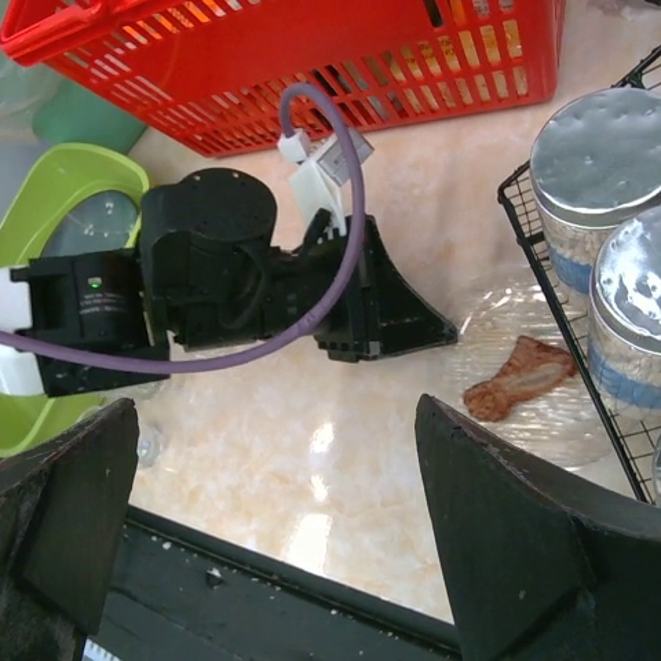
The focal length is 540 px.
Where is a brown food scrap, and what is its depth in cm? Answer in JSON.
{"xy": [537, 365], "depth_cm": 37.4}
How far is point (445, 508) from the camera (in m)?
0.121
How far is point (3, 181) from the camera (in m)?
0.858
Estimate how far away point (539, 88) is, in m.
0.412
